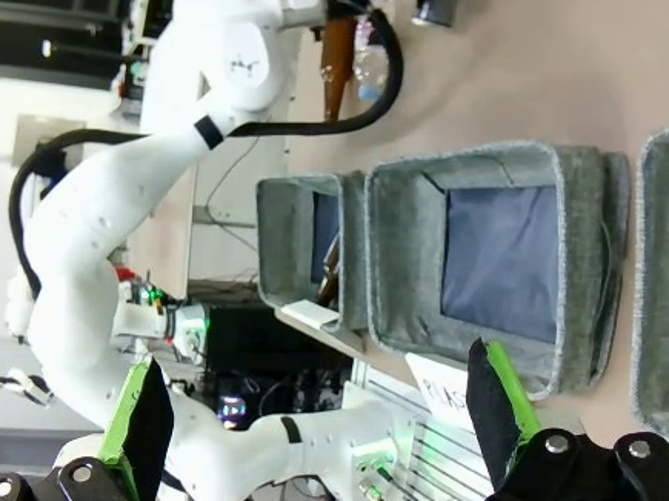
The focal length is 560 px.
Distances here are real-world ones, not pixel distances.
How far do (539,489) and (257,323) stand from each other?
76.62 inches

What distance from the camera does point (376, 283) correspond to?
26.46 inches

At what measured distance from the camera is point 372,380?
3.411ft

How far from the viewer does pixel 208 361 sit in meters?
1.936

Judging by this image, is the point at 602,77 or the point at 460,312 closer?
the point at 602,77

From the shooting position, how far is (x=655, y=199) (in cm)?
36.5

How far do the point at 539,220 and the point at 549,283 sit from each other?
0.067 meters

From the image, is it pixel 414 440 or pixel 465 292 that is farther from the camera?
pixel 414 440

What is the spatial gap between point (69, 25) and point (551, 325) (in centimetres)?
527.9

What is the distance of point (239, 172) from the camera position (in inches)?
82.69

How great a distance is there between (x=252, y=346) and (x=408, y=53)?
1.451 metres

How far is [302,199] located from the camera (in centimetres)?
99.4

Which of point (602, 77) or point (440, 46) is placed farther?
point (440, 46)

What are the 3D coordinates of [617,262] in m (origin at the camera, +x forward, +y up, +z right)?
(0.471, -0.012, 0.260)

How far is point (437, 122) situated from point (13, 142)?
16.439ft

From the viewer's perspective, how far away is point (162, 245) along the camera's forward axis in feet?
6.958

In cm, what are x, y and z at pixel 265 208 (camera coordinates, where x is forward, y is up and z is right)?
(97.9, 7.4, -12.1)

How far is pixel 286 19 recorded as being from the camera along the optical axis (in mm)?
608

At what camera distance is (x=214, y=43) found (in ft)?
1.894

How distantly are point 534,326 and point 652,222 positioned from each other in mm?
219

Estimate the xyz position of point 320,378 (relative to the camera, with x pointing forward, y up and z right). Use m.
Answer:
(2.288, -0.533, -0.054)

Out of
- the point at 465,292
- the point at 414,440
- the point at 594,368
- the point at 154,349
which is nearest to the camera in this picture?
the point at 594,368

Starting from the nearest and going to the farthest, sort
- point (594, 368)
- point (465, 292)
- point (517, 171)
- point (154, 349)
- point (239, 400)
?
point (594, 368)
point (517, 171)
point (465, 292)
point (154, 349)
point (239, 400)
